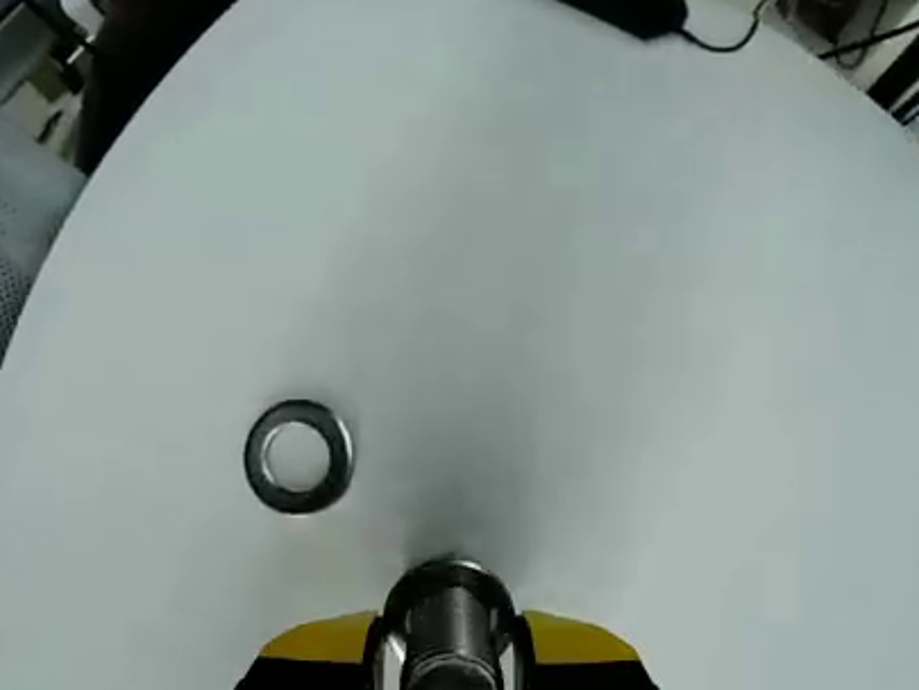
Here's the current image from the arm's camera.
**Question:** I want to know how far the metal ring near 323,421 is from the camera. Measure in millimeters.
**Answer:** Roughly 147 mm from the viewpoint.

